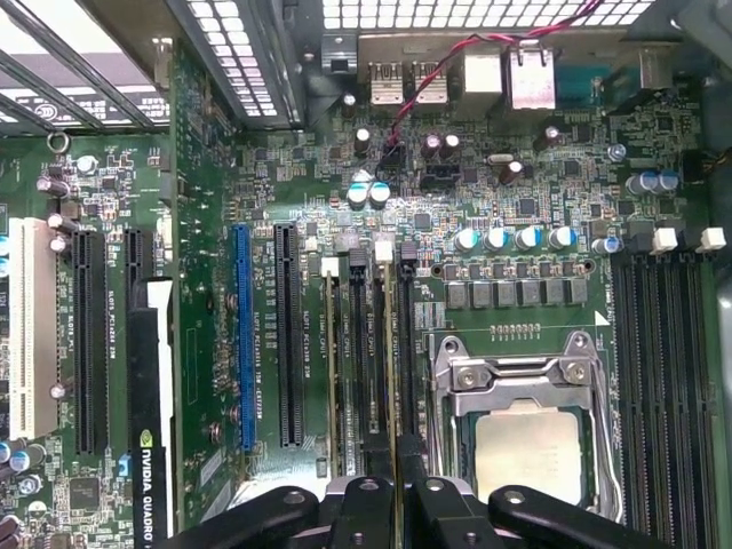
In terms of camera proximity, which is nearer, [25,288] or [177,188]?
[177,188]

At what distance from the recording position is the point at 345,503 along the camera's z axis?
109 millimetres

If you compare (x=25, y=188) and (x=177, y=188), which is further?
(x=25, y=188)

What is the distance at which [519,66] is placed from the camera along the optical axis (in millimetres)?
170

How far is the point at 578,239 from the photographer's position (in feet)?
0.647

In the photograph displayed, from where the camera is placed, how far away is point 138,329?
122mm

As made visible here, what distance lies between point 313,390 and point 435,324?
0.058m

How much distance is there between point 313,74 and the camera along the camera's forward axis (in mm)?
180

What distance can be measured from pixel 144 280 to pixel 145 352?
23mm

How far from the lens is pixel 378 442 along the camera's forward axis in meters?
0.155

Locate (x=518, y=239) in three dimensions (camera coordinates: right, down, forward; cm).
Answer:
(6.5, -1.7, 19.2)

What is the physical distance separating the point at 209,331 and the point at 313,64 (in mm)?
109

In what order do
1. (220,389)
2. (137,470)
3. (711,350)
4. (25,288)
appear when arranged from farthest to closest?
(711,350)
(25,288)
(220,389)
(137,470)

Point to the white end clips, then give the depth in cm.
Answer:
[384,251], 17.6 cm

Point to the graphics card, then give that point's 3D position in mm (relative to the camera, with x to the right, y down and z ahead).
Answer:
[148, 435], at (-58, 41, 120)

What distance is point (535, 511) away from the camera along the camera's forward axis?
0.102 metres

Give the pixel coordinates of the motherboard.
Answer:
(480, 195)

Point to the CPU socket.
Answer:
(519, 428)

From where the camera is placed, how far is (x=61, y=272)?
188 millimetres

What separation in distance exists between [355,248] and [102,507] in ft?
0.492

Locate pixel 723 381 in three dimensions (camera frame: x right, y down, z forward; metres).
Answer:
(0.157, 0.045, 0.197)
